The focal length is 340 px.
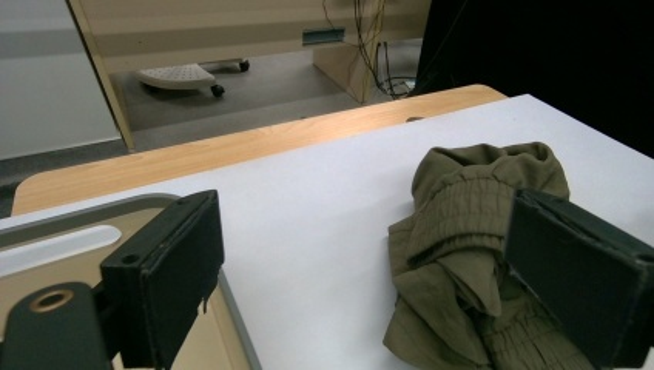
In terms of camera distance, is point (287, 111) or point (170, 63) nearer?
point (170, 63)

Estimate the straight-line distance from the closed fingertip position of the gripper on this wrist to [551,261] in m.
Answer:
0.06

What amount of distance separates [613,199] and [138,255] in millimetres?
537

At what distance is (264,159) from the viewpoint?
427 millimetres

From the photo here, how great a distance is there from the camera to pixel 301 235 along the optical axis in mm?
340

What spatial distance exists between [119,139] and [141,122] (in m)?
0.23

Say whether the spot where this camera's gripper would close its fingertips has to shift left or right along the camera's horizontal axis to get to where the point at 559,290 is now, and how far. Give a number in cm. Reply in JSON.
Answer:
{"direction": "right", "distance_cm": 4.3}

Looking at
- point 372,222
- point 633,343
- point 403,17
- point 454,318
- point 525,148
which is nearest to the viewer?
point 633,343

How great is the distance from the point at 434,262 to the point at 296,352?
124 millimetres

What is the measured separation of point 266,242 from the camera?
329 millimetres

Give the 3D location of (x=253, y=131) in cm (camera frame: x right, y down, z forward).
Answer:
(-11.1, -8.1, 50.5)

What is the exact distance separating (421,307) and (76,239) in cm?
30.9

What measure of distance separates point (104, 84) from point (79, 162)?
12.54 inches

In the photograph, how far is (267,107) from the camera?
1732 millimetres

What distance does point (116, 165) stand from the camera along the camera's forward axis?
0.42m

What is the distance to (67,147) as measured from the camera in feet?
4.17

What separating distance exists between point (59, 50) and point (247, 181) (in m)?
1.11

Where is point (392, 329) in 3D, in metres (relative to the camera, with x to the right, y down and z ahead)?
(0.044, 0.099, 0.228)

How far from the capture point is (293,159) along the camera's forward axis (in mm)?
431

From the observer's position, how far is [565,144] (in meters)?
0.52

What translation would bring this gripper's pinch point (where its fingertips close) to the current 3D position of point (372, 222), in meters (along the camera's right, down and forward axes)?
(0.039, 0.033, 0.247)

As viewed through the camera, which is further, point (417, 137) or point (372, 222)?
point (417, 137)

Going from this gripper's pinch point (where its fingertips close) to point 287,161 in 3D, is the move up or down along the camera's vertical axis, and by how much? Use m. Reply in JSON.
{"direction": "up", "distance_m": 0.038}

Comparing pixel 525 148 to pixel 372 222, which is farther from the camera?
pixel 372 222

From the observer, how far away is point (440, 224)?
0.23 meters

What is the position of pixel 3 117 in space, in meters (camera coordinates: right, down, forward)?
(-1.091, -0.227, 1.122)

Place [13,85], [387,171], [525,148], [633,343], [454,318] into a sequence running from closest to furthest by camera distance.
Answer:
[633,343]
[454,318]
[525,148]
[387,171]
[13,85]
